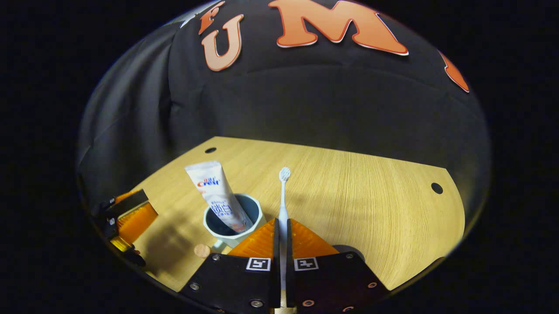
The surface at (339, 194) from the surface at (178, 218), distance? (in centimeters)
37.6 centimeters

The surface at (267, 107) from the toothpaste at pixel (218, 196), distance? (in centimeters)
40.8 centimeters

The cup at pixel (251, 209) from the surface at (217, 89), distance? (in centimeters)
58.0 centimeters

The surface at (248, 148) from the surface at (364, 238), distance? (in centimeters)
46.7 centimeters

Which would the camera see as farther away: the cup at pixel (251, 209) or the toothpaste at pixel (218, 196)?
The cup

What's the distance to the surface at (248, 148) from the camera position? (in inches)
19.9 inches

